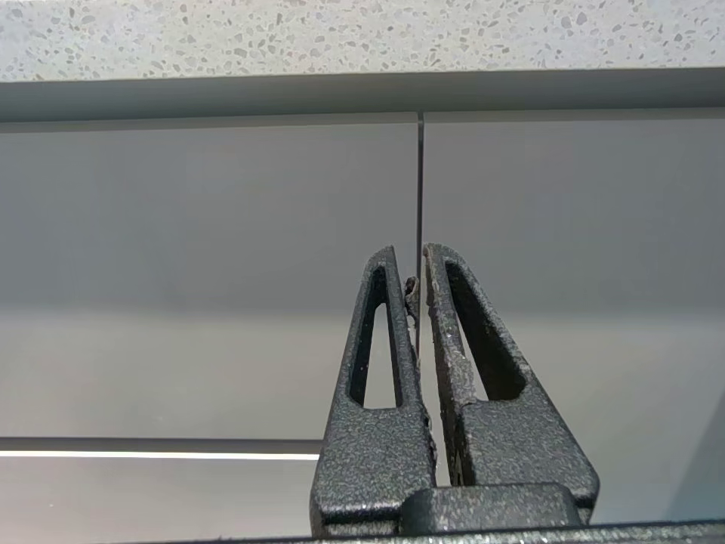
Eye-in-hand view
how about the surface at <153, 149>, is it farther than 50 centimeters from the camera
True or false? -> false
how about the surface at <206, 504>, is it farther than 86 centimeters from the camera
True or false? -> false
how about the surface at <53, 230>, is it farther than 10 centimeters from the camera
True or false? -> true
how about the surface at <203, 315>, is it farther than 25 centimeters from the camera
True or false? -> true
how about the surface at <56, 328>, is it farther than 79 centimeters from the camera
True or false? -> false
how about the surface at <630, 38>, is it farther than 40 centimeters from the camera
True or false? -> false
